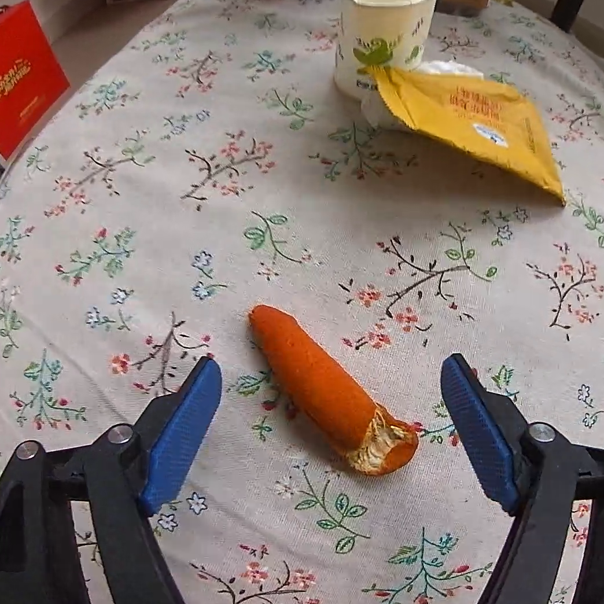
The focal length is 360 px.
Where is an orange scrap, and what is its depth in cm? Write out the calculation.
Position in the image: (375, 442)
Edge pixels: (304, 412), (344, 370)
Apparent size = √((344 − 304)² + (412 − 370)²) = 58 px
True size ≈ 2.1 cm
Distance = focal length × true size / apparent size = 360 × 2.1 / 58 = 13.0 cm
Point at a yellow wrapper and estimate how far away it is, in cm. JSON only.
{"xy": [484, 118], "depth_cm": 17.3}
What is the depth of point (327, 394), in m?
0.121
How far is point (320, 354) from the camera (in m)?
0.131
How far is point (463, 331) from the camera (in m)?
0.152
